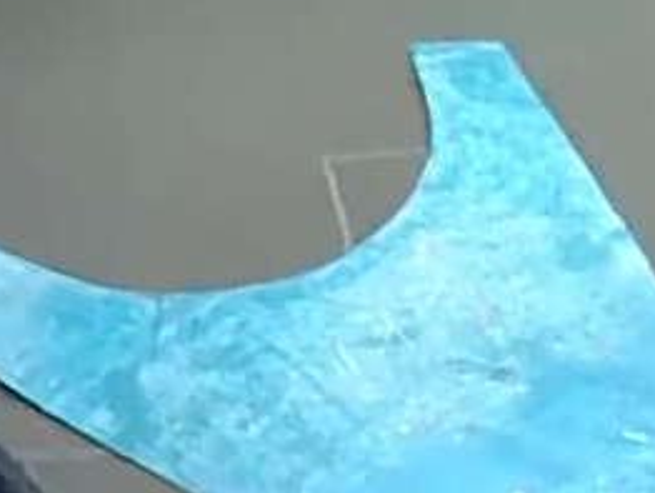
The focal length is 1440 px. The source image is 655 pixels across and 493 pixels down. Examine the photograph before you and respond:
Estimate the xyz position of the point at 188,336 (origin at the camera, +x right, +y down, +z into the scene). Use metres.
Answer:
(-0.062, 0.040, 0.641)

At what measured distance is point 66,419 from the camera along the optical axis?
618 millimetres

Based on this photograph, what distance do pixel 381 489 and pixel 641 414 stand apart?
115mm

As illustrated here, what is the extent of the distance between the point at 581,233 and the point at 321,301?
5.15 inches

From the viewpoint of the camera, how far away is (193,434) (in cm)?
59.8

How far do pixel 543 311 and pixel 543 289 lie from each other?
0.055 ft

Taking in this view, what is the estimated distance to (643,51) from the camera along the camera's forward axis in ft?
3.410

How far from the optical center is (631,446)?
577 millimetres

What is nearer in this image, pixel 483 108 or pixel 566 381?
pixel 566 381

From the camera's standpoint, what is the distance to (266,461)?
22.99 inches

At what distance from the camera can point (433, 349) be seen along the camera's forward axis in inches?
24.77

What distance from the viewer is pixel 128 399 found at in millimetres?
616

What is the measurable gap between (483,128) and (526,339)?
155 millimetres

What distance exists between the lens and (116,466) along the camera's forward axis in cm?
59.4

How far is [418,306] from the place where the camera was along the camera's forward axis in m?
0.646

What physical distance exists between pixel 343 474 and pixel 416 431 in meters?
0.038

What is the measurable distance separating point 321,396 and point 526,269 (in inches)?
4.76

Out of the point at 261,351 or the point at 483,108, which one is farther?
the point at 483,108

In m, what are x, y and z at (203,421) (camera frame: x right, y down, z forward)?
(-0.052, 0.074, 0.602)

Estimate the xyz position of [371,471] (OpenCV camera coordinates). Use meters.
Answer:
(0.018, 0.091, 0.577)
